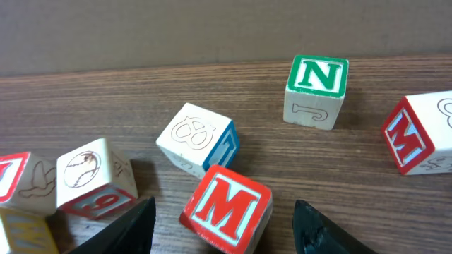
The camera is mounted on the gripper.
To be aimed dead at the dog-picture cube near 196,142, I should move in my camera view up.
Depth-wise, along the approach, the dog-picture cube near 196,142 lies in front of the fingers by 2.8 cm.
Taken left-right from the claw, the dog-picture cube near 196,142 is located 1.3 cm left.
